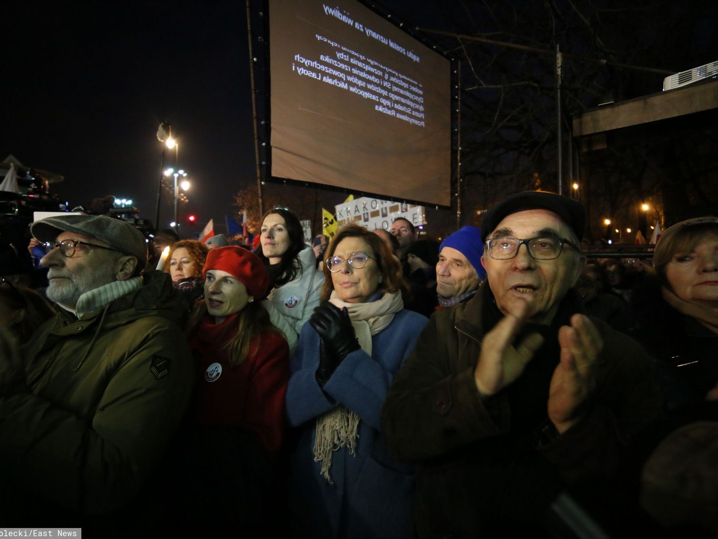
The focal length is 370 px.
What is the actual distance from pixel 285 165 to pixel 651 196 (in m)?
13.3

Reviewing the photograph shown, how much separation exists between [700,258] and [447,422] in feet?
4.90

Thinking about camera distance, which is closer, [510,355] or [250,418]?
[510,355]

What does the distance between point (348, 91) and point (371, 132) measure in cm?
57

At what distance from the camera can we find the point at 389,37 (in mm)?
5240

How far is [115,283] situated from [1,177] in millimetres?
8651

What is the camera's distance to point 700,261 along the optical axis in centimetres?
172

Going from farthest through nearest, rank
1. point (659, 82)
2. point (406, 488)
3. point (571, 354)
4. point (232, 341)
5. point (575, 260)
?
point (659, 82) > point (232, 341) > point (406, 488) > point (575, 260) > point (571, 354)

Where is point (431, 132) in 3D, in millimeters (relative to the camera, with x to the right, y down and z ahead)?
(1150, -2169, 5914)

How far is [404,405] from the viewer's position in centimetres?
139

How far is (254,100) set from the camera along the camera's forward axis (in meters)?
3.90

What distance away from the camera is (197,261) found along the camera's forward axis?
3.77 m

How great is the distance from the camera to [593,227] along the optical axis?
1044 cm

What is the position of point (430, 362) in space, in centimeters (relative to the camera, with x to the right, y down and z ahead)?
(30, 39, 155)

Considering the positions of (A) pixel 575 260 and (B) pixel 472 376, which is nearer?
(B) pixel 472 376

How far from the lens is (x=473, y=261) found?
2.86m

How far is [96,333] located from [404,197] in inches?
170

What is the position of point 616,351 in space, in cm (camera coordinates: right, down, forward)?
(93, 30, 136)

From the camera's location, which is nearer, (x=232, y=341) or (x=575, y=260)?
(x=575, y=260)

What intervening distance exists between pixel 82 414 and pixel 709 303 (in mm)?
2772

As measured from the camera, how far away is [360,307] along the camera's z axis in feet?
7.23

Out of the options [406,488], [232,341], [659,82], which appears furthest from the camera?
[659,82]

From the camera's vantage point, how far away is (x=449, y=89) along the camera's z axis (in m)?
6.33
